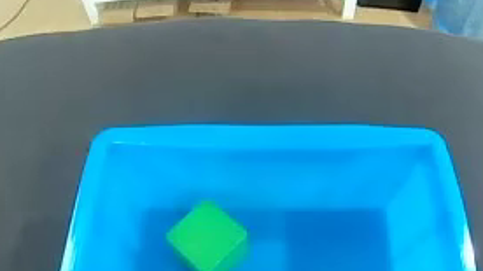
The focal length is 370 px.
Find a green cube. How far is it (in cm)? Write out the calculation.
Position in the image: (207, 242)
Opposite edges: (185, 266), (234, 217)
Size in the image = √((234 − 185)² + (266 − 217)²) = 69 px
True size ≈ 3.4 cm
Distance from the camera = focal length × true size ÷ size in the image = 370 × 3.4 ÷ 69 = 18.2 cm
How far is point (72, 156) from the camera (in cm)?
25.5
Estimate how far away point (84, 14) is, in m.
1.522
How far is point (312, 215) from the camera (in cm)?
20.7
